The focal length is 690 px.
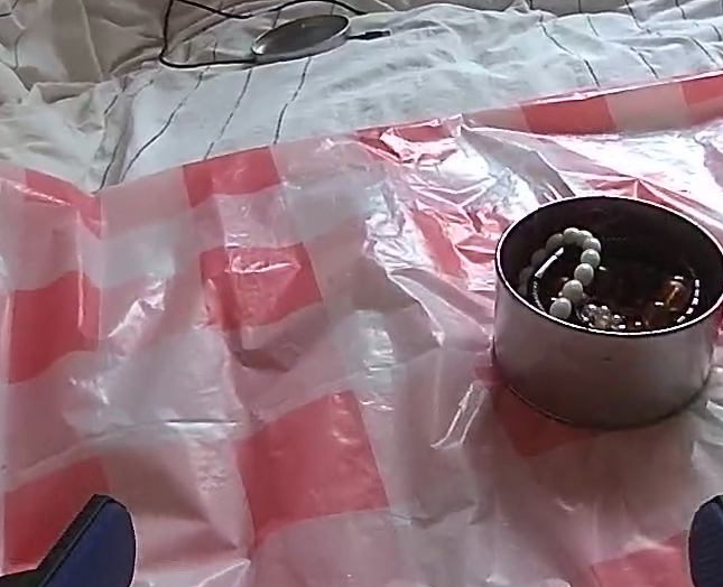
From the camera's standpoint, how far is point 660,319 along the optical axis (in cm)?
27.2

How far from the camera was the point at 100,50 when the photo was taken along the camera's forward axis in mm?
701

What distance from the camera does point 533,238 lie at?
298 mm

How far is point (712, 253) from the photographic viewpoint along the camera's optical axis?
264 mm

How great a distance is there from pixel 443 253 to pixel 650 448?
145 mm

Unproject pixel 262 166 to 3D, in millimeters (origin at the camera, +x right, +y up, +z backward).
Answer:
(-61, 78, -418)

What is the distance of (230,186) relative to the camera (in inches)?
15.92

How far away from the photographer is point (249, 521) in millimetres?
250

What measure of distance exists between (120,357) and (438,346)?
0.465 feet

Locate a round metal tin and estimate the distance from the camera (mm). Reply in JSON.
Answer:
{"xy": [610, 371], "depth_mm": 240}

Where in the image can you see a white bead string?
(576, 281)

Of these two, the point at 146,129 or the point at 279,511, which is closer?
the point at 279,511

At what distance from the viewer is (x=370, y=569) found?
22.0 cm

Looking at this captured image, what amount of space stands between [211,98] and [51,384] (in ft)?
1.195

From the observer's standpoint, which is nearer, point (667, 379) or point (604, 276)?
point (667, 379)

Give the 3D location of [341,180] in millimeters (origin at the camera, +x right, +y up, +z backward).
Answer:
(-12, 65, -394)

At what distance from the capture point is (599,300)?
292mm

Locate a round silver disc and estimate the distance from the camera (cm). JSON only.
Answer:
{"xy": [302, 37], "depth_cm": 66.1}

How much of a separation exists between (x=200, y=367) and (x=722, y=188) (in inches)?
11.88

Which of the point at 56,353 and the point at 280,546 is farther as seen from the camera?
the point at 56,353

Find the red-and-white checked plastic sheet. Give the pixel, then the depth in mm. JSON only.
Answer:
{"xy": [302, 455], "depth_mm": 266}
